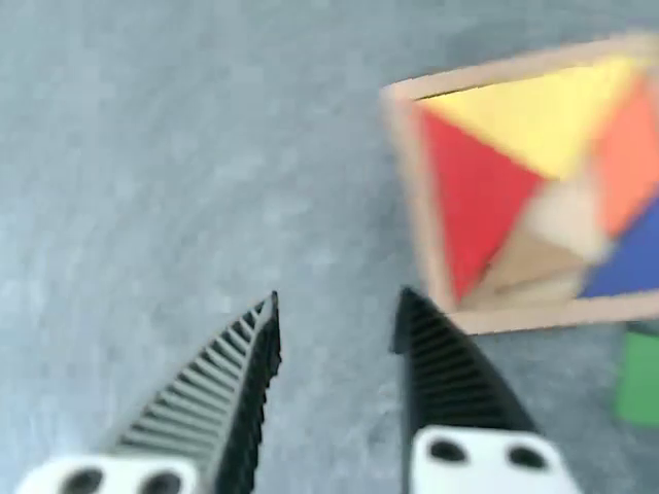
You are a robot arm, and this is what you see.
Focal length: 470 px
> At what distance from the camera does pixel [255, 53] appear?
19.4 cm.
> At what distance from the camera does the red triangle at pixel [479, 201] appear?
18.6 cm.
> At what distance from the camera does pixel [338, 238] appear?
19.2 cm.
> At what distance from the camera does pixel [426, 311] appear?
11.7 cm.
